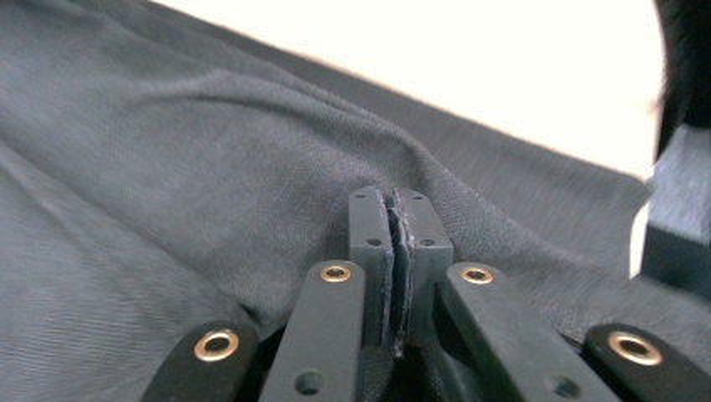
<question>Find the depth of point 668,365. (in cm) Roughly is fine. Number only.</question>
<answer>5</answer>
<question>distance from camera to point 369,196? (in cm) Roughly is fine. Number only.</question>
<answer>11</answer>
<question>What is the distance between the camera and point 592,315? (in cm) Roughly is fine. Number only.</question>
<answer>11</answer>
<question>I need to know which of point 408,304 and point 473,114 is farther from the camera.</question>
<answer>point 473,114</answer>
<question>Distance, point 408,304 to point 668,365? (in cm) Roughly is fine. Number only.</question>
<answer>5</answer>
